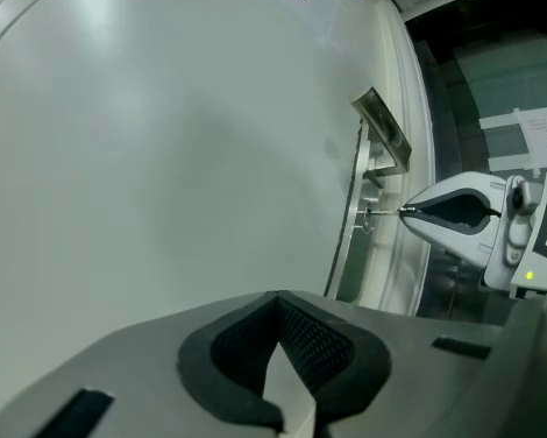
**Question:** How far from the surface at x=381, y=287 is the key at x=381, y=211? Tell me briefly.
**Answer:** roughly 11.0 centimetres

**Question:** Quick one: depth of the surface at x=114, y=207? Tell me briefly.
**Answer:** About 9.2 centimetres from the camera.

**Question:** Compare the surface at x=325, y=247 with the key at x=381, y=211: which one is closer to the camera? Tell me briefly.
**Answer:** The surface at x=325, y=247 is closer.

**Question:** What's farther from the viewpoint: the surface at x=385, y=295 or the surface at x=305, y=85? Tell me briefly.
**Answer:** I'd go with the surface at x=385, y=295.

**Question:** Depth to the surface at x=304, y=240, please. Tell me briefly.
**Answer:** Depth: 17.5 centimetres.

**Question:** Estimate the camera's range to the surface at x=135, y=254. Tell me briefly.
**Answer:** 10.1 centimetres from the camera.

